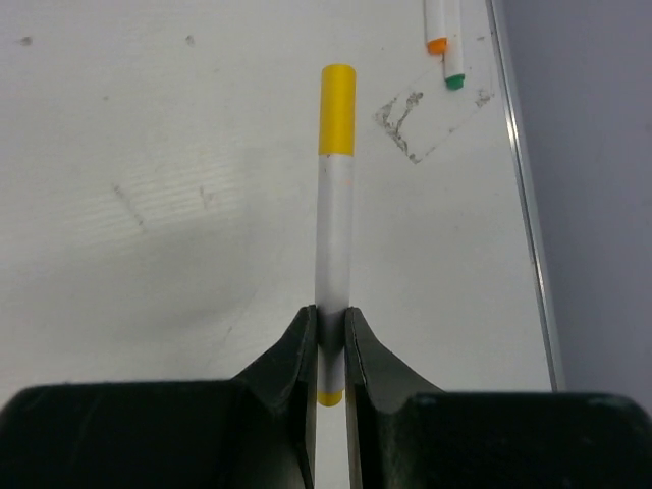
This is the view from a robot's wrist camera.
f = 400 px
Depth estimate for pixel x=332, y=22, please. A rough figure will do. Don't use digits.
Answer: Twenty-five centimetres
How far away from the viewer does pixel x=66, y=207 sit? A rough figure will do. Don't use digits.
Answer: Twenty centimetres
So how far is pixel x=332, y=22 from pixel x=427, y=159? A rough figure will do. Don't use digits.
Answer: Eleven centimetres
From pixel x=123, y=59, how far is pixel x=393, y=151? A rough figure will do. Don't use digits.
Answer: Sixteen centimetres
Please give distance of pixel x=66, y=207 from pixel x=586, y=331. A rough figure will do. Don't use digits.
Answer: Thirty-eight centimetres
